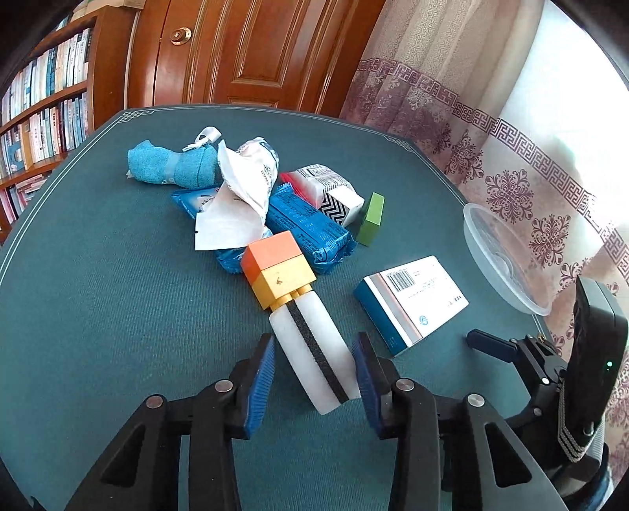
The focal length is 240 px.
Find the orange-and-yellow block and give the pixel. 277,269
Estimate depth: the surface at 365,85. Maybe 511 millimeters.
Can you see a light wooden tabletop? No
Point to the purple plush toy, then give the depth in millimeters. I don't see a purple plush toy.
